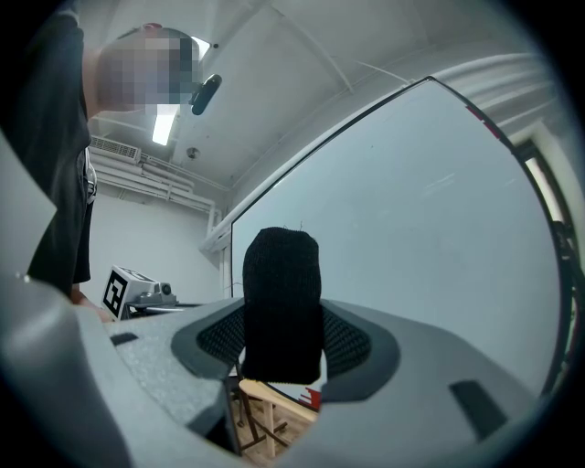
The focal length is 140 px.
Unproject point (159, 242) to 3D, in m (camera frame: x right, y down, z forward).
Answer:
(-2.044, 0.163, 1.727)

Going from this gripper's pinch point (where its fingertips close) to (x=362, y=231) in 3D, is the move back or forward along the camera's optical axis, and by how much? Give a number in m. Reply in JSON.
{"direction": "forward", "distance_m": 0.205}

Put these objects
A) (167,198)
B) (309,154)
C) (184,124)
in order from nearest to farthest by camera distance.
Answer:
(309,154) → (184,124) → (167,198)

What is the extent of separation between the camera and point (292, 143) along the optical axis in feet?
5.530

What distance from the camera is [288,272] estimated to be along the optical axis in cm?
8.9

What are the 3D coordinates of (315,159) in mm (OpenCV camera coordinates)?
(102, -265, 461)

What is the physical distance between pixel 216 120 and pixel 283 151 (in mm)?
1044

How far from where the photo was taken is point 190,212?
7.343 ft

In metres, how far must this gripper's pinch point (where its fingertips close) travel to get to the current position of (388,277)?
0.270

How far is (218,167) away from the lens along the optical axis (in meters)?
2.137

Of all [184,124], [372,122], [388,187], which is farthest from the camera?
[184,124]

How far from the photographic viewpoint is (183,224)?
82.47 inches

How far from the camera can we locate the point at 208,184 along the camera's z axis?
2.368 m

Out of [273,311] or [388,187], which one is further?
[388,187]

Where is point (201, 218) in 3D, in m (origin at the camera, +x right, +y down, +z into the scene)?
(-1.632, -0.258, 2.365)

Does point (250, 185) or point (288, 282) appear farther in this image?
point (250, 185)

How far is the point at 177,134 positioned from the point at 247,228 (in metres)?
2.074

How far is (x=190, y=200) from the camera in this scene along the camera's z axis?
2.098 metres

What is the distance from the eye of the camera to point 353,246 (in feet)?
1.059

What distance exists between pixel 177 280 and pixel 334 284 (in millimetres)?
2449

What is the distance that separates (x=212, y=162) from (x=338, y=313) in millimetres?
2643

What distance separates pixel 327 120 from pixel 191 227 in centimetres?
267.8

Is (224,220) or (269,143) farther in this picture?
(269,143)

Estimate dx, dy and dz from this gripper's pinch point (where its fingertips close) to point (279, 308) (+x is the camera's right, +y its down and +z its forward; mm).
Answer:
(2, -5, -26)

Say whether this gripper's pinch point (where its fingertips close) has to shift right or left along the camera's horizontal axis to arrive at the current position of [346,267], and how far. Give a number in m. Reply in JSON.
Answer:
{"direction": "right", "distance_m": 0.155}

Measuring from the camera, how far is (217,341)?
0.177ft

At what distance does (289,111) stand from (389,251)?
2.076 metres
